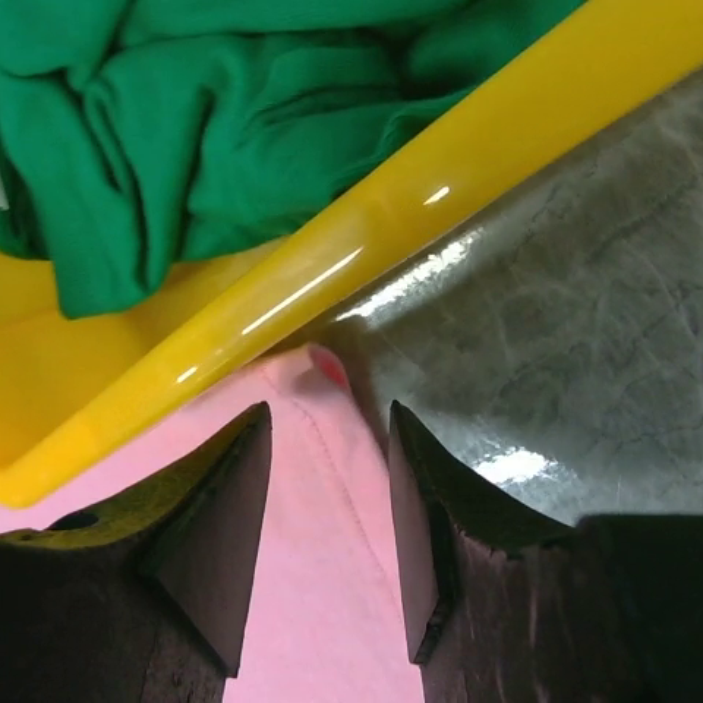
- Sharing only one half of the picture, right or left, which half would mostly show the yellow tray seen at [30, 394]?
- left
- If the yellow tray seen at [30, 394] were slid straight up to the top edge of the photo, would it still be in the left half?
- yes
